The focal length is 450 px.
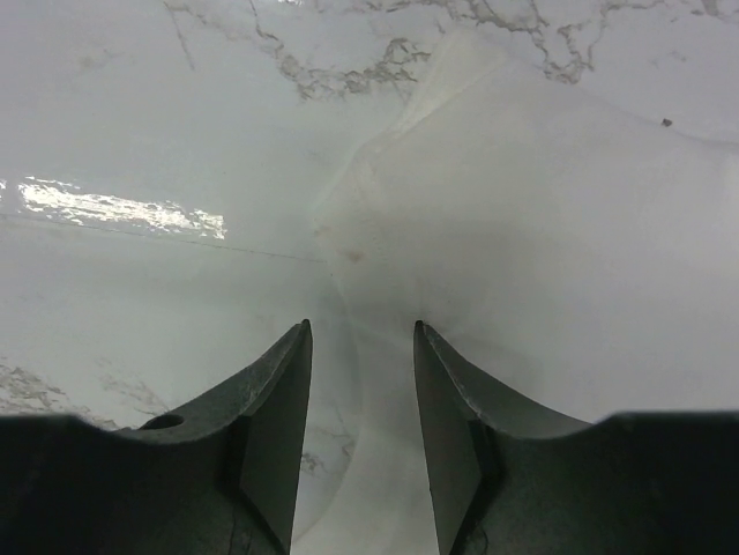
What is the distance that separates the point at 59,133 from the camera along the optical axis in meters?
0.13

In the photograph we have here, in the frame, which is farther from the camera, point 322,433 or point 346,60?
point 322,433

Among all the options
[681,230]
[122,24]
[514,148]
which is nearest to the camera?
[122,24]

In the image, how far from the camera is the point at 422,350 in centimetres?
12.4

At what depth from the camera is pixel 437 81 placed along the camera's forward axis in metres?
0.15

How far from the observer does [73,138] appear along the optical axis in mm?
135

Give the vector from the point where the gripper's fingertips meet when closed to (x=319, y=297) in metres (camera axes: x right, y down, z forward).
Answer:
(-0.015, -0.014, 0.013)

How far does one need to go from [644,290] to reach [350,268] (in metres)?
0.12

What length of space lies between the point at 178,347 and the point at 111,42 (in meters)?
0.10

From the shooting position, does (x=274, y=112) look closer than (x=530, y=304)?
Yes

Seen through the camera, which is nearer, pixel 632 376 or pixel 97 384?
pixel 97 384

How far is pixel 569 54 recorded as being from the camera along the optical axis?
0.15m

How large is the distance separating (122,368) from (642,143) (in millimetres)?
205

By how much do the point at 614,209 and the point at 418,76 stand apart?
0.09 metres

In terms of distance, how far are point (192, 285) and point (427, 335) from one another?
81mm

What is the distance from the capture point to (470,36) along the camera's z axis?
14.5 centimetres

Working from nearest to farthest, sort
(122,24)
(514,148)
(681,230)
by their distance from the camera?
(122,24) → (514,148) → (681,230)

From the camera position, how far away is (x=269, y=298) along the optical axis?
0.16m

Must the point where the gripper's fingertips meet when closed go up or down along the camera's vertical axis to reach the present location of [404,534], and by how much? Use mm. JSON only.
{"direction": "down", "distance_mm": 95}

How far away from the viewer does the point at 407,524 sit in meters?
0.20

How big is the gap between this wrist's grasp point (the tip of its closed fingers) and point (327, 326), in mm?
22

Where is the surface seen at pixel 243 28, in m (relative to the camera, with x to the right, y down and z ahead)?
(-0.037, -0.075, 0.133)

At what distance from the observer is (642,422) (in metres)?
0.04

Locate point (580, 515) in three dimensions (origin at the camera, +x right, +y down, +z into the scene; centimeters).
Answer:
(1.7, 1.9, 3.7)

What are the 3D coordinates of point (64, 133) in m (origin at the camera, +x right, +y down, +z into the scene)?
(-0.091, -0.043, 0.134)

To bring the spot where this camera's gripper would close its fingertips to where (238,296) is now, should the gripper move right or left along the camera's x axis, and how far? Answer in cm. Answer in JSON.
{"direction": "left", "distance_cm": 4.3}

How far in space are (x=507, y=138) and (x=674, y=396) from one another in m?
0.15
